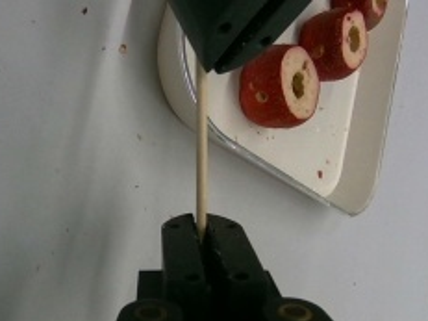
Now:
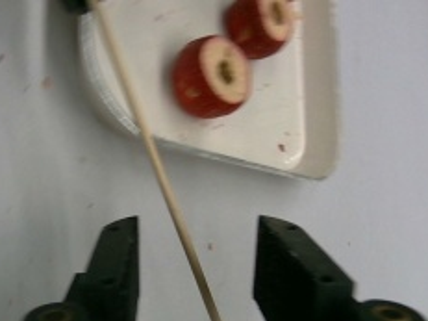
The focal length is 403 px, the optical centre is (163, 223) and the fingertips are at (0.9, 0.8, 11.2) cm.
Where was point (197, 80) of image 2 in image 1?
[269, 86]
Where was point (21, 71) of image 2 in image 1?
[103, 29]
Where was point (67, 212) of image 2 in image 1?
[113, 187]
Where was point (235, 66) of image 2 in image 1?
[306, 81]
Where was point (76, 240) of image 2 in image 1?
[117, 217]
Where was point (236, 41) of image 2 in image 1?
[311, 57]
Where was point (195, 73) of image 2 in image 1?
[272, 78]
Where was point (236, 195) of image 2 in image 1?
[267, 210]
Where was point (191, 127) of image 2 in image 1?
[247, 131]
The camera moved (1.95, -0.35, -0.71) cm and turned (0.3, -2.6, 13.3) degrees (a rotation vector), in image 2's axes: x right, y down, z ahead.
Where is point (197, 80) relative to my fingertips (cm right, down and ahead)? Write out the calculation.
Match in image 1: (269, 86)
Lens distortion: small
Without the rotation = (269, 86) rotated by (-0.3, 2.6, -13.3) degrees = (254, 64)
Shift in x = 254 − 197 = 57 px
Pixels from centre = 254 − 163 = 91 px
Depth = (focal length × move right − pixels from centre × move ahead) ÷ shift = (403 × 1.95 − 91 × (-0.71)) ÷ 57 = (785.85 − (-64.61)) ÷ 57 = 850.46 ÷ 57 = 14.9 cm
Right of the camera = (x − centre x) × depth ÷ focal length = (197 − 163) × 14.9 ÷ 403 = 1.3 cm
Down from the camera = (y − centre y) × depth ÷ focal length = (80 − 223) × 14.9 ÷ 403 = -5.3 cm
Offset = (right, down, depth) − fingertips = (1.3, -5.3, 14.9) − (0.9, 0.8, 11.2) = (0.4, -6.1, 3.7) cm
Between the fingers? no
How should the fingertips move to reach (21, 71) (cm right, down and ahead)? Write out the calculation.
Match in image 1: (103, 29)
Lens distortion: small
Without the rotation = (103, 29) rotated by (-0.3, 2.6, -13.3) degrees = (79, 50)
Shift in x = 79 − 21 = 58 px
Pixels from centre = 79 − 163 = -84 px
Depth = (focal length × move right − pixels from centre × move ahead) ÷ shift = (403 × 1.95 − (-84) × (-0.71)) ÷ 58 = (785.85 − 59.64) ÷ 58 = 726.21 ÷ 58 = 12.5 cm
Right of the camera = (x − centre x) × depth ÷ focal length = (21 − 163) × 12.5 ÷ 403 = -4.4 cm
Down from the camera = (y − centre y) × depth ÷ focal length = (71 − 223) × 12.5 ÷ 403 = -4.7 cm
Offset = (right, down, depth) − fingertips = (-4.4, -4.7, 12.5) − (0.9, 0.8, 11.2) = (-5.3, -5.5, 1.3) cm
Between the fingers? no
